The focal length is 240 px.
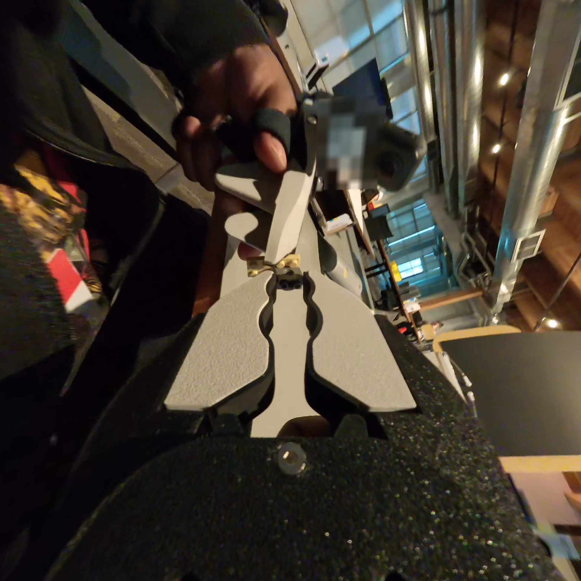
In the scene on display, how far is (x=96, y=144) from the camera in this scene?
0.169 meters

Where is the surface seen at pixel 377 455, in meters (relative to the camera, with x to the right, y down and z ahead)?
(0.018, 0.034, 0.050)

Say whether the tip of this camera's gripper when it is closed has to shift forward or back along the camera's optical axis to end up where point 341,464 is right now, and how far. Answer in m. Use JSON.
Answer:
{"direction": "back", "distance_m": 0.095}

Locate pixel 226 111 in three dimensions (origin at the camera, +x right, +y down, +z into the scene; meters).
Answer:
(-0.049, -0.136, 0.186)

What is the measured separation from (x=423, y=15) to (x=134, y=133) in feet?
21.163

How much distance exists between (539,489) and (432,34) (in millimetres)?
8133

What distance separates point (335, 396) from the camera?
6.7 cm

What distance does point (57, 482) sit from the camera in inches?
4.30

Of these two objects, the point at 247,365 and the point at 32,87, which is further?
the point at 32,87

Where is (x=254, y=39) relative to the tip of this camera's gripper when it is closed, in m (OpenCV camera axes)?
(-0.026, -0.171, 0.031)

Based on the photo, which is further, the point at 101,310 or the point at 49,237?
the point at 101,310

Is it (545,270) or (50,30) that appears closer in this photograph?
(50,30)

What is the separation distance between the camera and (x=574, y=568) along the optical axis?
4032 millimetres

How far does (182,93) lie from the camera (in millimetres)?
194

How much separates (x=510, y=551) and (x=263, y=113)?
0.615ft

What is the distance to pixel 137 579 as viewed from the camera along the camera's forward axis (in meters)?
0.036

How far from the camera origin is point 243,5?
0.171 metres

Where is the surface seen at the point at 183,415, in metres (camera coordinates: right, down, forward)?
(-0.027, 0.031, 0.061)

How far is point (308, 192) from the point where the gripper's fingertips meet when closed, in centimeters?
5.1

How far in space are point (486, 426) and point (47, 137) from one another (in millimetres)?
840

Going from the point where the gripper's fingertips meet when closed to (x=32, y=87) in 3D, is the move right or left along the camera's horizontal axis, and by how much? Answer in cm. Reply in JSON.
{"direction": "left", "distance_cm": 11.0}

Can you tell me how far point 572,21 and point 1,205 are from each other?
11.039 ft

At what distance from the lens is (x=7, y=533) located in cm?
9.0

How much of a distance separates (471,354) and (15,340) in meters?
0.861

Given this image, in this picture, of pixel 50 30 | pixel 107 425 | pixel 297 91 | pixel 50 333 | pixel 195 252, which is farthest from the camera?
pixel 297 91

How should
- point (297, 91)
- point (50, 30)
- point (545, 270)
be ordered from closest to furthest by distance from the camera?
point (50, 30), point (297, 91), point (545, 270)

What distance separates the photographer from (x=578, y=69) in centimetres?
196.9
